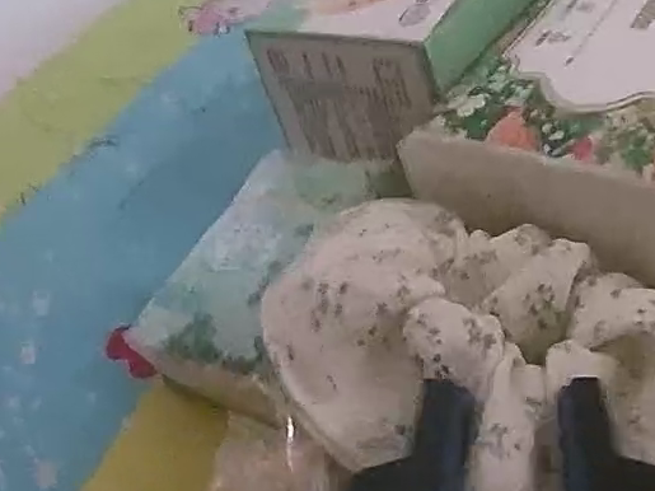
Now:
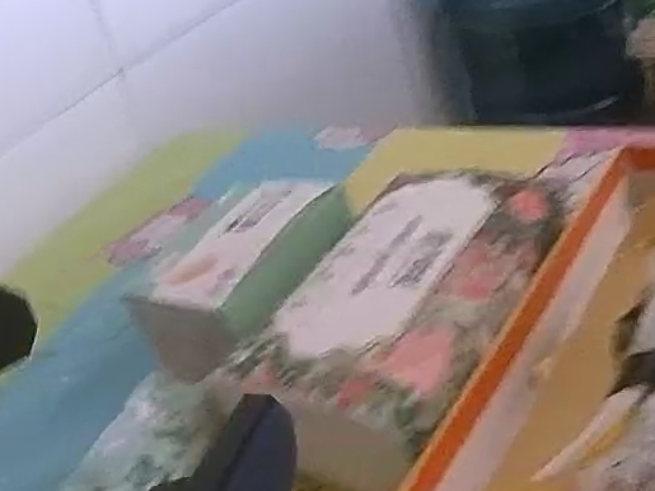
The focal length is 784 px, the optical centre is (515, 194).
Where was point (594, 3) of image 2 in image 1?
out of view
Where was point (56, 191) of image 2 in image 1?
out of view
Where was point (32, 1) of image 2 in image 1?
out of view
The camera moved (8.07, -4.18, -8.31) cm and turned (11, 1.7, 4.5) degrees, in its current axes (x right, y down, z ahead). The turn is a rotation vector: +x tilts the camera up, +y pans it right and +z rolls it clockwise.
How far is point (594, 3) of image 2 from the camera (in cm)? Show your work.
Same point in image 1: out of view, so can't triangulate
Estimated depth: about 103.8 cm
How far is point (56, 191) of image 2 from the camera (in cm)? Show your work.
Same point in image 1: out of view, so can't triangulate
Estimated depth: about 54.3 cm
